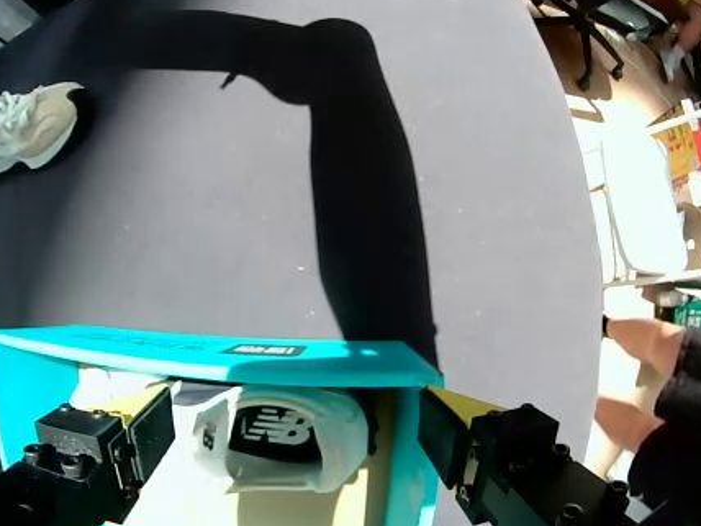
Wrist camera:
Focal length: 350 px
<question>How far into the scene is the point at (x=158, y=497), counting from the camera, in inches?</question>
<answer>11.0</answer>
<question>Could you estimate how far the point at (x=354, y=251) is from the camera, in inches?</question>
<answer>12.5</answer>
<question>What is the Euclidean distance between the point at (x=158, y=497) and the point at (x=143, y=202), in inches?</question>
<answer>13.4</answer>
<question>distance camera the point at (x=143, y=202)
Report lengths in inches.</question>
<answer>12.8</answer>
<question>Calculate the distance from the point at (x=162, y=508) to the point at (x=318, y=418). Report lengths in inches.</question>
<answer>10.6</answer>
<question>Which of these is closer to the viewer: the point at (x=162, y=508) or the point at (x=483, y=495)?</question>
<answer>point at (x=483, y=495)</answer>
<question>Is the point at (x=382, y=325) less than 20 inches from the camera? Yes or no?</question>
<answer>yes</answer>
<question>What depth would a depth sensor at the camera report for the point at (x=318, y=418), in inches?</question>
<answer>8.1</answer>
